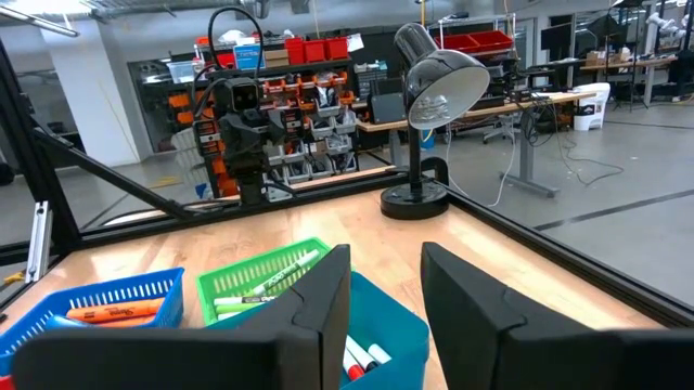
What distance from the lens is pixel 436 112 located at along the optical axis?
1.701 feet

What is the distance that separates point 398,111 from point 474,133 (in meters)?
3.049

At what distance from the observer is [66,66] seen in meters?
4.631

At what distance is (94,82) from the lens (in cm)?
475.5

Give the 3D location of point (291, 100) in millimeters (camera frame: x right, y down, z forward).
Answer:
(-375, -627, 2271)

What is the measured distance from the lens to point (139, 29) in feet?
15.464

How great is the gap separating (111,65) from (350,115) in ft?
13.975

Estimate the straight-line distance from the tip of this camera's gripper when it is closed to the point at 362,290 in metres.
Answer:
0.235

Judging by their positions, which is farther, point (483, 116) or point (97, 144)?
point (97, 144)

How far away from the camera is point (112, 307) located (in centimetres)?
40.7

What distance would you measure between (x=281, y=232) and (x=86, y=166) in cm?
38.4

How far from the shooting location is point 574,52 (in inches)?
188.81

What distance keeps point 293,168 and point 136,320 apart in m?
2.024

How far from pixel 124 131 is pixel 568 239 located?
18.044 ft

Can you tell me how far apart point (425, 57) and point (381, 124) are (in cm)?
190.7

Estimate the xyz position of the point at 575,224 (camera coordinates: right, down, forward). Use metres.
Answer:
(1.460, 0.178, 2.258)

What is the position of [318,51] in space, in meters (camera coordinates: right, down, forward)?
(-0.195, -0.919, 2.212)

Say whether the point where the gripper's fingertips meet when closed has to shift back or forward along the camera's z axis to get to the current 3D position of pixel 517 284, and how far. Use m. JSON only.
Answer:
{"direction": "forward", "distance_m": 0.291}

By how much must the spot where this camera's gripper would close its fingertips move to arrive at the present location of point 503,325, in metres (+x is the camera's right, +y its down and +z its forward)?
(0.016, 0.003, -0.050)

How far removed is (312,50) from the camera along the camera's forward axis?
86.76 inches

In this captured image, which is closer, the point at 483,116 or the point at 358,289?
the point at 358,289

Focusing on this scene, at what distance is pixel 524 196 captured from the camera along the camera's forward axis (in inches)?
110.60

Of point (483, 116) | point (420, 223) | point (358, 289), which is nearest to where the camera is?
point (358, 289)

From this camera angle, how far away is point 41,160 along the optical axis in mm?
626

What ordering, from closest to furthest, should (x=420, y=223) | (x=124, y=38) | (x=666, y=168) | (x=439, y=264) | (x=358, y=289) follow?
1. (x=439, y=264)
2. (x=358, y=289)
3. (x=420, y=223)
4. (x=666, y=168)
5. (x=124, y=38)

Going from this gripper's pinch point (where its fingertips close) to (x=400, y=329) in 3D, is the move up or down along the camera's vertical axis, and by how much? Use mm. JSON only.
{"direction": "down", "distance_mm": 89}
